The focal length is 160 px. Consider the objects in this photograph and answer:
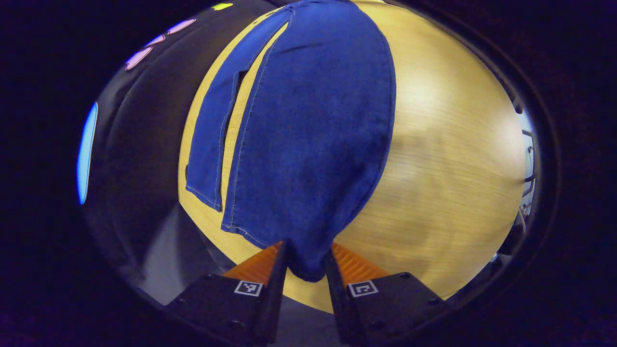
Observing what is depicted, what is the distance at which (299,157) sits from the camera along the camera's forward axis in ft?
0.487

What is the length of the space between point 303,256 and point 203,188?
267 mm

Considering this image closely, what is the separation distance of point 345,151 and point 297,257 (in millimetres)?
135

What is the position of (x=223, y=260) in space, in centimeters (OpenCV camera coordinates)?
(-28.9, 32.8, 39.4)

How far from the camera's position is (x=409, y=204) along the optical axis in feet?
0.347

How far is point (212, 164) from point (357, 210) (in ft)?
0.881

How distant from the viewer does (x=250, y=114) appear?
185mm

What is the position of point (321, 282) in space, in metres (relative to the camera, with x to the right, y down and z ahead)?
(0.016, 0.144, 0.142)

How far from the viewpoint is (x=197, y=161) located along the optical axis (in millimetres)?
294

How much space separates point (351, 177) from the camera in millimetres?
127

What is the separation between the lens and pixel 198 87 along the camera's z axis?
36.7cm

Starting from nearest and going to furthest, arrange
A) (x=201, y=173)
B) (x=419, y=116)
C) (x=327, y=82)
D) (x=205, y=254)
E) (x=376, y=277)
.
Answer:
(x=376, y=277)
(x=419, y=116)
(x=327, y=82)
(x=201, y=173)
(x=205, y=254)

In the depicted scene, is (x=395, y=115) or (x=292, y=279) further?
(x=292, y=279)

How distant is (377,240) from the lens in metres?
0.119

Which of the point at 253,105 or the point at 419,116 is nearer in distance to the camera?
the point at 419,116

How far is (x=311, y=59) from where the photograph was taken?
13.5 cm

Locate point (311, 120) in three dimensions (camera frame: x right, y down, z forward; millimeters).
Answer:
(4, -62, 142)

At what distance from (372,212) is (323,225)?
0.048m

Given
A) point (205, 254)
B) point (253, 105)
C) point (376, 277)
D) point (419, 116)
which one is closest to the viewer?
point (376, 277)

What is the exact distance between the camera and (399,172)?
111 millimetres

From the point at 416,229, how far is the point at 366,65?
18.0 cm

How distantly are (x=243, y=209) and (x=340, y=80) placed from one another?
214 mm
